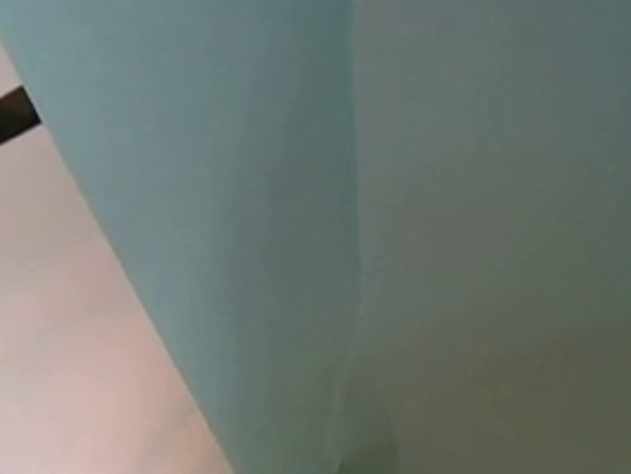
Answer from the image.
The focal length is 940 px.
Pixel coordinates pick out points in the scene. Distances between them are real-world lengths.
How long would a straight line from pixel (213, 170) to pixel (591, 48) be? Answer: 1.3 in
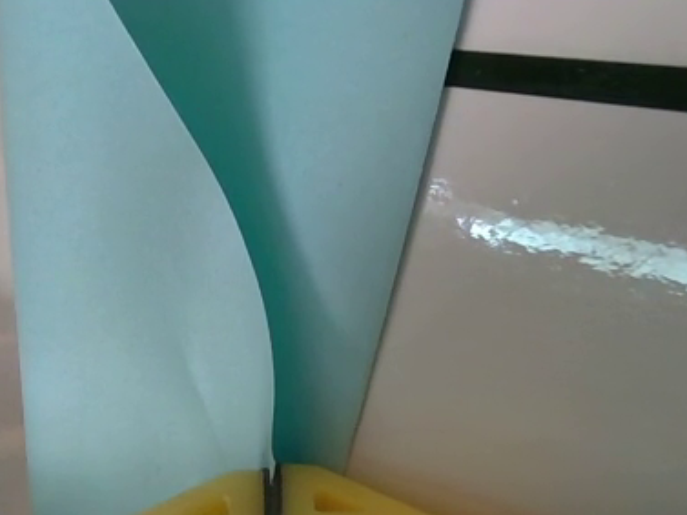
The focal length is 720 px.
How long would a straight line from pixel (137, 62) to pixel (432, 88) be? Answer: 1.6 in
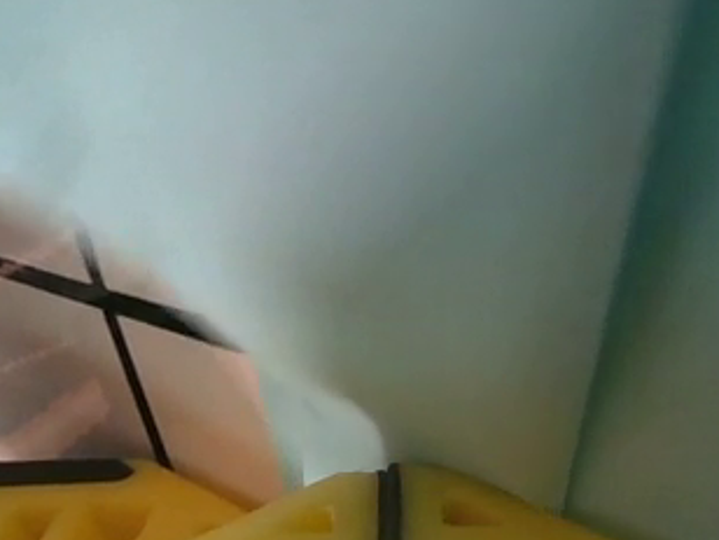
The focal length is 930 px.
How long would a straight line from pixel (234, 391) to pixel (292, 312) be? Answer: 0.9 in
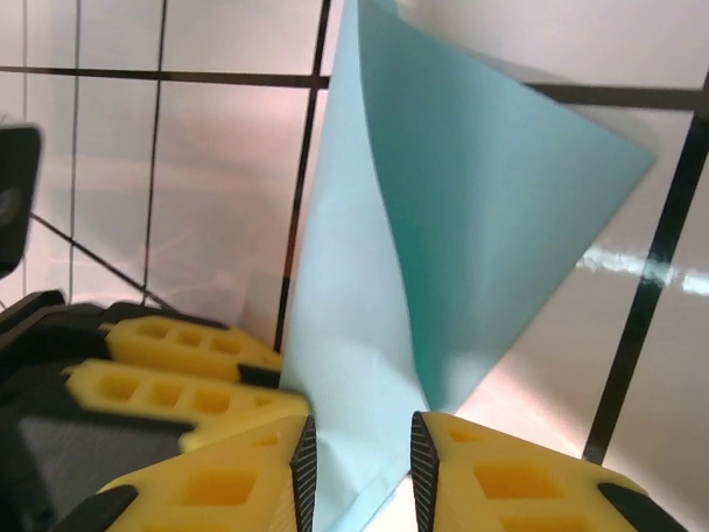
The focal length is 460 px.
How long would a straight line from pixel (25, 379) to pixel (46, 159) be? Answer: 10.0 in
